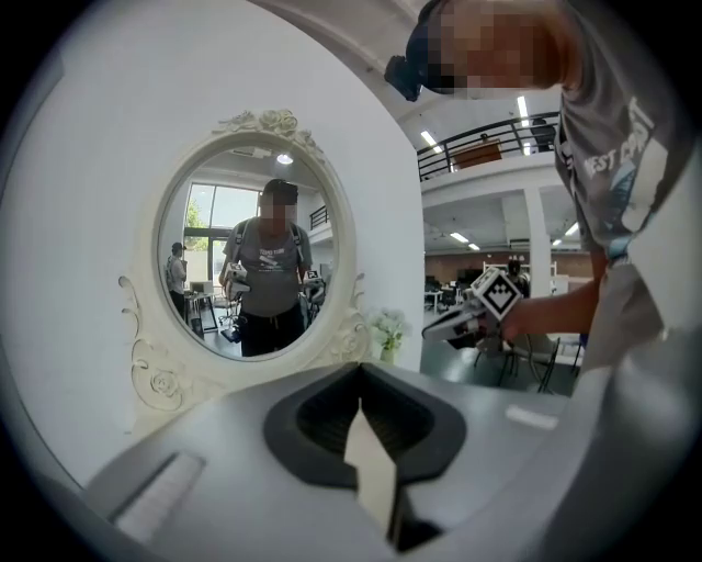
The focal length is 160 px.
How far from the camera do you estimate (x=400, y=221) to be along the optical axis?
0.756 meters

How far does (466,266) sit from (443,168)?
3841mm

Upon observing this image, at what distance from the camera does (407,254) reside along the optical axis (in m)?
0.802

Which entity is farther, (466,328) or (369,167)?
(369,167)

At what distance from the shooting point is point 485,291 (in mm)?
244

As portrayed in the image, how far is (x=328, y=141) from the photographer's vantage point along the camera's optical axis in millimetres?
427

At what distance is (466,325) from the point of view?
26.7 cm

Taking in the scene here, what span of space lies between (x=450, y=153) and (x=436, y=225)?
6.521 ft

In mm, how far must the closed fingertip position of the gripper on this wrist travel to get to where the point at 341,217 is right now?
447

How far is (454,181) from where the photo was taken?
91.75 inches

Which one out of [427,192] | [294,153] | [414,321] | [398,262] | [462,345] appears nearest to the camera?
[462,345]

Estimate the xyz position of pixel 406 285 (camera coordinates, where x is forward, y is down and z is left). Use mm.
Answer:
(793, 17, -257)

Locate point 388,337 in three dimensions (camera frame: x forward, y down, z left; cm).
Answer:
(54.3, 18.8, -11.8)

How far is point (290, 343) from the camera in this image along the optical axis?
1.390 feet

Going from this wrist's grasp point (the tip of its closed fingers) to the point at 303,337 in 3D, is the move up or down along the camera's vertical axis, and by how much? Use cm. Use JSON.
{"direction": "down", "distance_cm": 10.1}

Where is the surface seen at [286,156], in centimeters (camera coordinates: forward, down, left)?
(37.7, -35.3, 18.8)

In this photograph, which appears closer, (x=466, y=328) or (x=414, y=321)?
(x=466, y=328)

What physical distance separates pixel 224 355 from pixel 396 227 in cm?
77.1

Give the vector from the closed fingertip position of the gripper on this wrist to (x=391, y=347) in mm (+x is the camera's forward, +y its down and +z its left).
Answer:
(463, 184, -126)

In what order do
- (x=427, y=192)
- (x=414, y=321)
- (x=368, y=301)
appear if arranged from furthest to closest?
(x=427, y=192) > (x=414, y=321) > (x=368, y=301)

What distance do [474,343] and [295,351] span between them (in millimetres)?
428

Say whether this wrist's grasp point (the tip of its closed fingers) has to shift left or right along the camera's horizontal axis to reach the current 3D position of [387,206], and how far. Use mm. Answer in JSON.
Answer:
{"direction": "right", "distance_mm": 136}

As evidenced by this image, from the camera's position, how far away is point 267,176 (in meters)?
0.367

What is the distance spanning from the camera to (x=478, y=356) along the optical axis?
2.142 metres

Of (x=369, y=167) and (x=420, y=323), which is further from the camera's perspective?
(x=420, y=323)

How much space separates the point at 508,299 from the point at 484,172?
305.0 cm

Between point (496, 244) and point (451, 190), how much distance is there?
12.335ft
